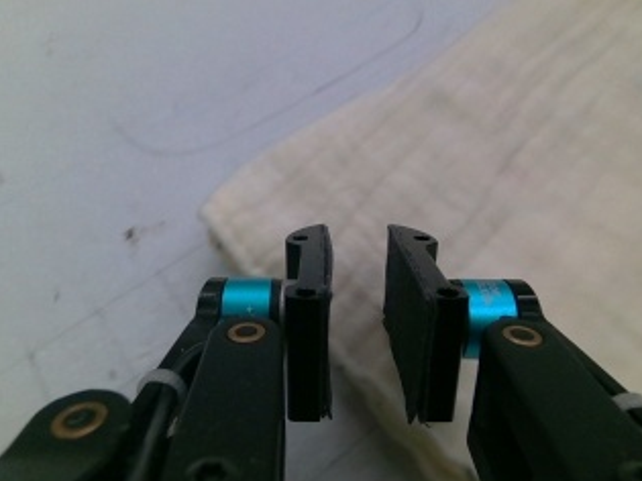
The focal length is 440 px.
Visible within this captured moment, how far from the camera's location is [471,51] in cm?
18.4

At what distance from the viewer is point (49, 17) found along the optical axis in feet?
0.671

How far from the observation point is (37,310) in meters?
0.125

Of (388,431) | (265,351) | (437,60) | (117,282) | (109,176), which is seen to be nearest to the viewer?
(265,351)

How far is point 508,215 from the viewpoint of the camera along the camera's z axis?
140mm

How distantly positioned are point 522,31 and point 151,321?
0.188 meters

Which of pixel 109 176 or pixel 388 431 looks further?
pixel 109 176

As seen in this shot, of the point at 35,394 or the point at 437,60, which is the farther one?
the point at 437,60

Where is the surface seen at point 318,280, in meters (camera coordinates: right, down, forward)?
(0.000, 0.007, 0.078)

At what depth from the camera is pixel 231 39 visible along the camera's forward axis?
19.2 centimetres

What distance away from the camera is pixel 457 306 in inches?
2.87

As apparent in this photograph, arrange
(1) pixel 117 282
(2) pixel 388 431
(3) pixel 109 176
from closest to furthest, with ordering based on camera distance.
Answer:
(2) pixel 388 431
(1) pixel 117 282
(3) pixel 109 176

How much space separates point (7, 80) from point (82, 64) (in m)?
0.031

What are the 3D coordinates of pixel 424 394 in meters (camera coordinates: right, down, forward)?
(0.018, 0.027, 0.077)

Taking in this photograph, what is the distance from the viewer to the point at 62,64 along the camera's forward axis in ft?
0.609

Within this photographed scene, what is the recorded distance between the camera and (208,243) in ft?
0.447

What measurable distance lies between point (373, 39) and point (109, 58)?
0.113 meters

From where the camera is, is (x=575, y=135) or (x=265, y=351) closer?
(x=265, y=351)

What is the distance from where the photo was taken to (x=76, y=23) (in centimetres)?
20.1

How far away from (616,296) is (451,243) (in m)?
0.047

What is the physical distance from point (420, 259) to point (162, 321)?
7.6cm

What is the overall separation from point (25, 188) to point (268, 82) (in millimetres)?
96

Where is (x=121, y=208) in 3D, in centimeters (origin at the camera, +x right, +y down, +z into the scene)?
(-6.6, -1.0, 14.4)
